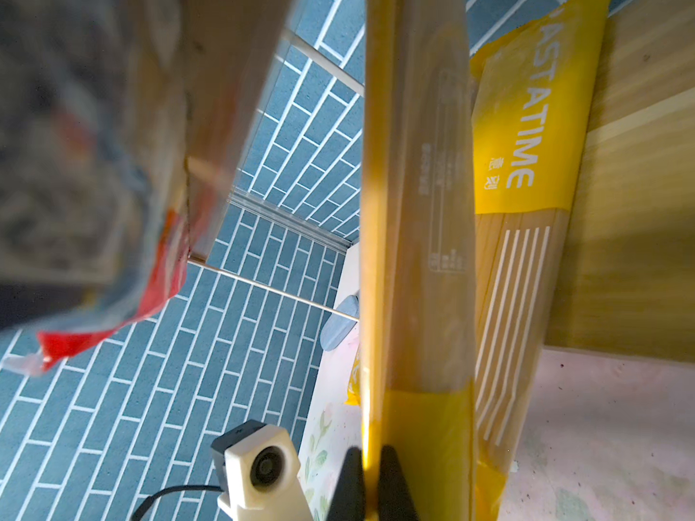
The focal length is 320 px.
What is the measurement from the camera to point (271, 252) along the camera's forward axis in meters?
0.905

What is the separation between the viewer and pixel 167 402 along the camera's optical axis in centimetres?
71.7

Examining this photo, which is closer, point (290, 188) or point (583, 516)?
point (583, 516)

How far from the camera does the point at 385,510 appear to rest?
0.067 meters

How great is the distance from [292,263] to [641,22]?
817mm

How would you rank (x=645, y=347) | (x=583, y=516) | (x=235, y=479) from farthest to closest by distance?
(x=583, y=516) → (x=235, y=479) → (x=645, y=347)

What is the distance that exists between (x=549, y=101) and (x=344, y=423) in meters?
0.589

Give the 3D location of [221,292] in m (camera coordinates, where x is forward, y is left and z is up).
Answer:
(0.822, 0.308, -0.076)

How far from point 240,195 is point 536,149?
792 mm

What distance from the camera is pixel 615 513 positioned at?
0.763 ft

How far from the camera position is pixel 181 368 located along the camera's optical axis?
74.5cm

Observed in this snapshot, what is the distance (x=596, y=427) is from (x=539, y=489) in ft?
0.251

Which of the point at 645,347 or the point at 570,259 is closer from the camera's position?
the point at 645,347

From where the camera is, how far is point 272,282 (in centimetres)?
88.6

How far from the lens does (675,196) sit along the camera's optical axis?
14.0cm

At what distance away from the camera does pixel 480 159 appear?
229 mm

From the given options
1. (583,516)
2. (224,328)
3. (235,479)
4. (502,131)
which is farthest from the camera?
(224,328)

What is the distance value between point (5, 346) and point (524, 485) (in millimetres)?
861

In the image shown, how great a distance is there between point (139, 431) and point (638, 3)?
0.909 metres

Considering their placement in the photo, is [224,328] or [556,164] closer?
[556,164]

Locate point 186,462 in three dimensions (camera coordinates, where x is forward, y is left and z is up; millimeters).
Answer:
(706, 346, -409)

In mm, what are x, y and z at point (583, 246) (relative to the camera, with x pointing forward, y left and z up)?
(170, -128, 7)

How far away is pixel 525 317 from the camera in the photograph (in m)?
0.168
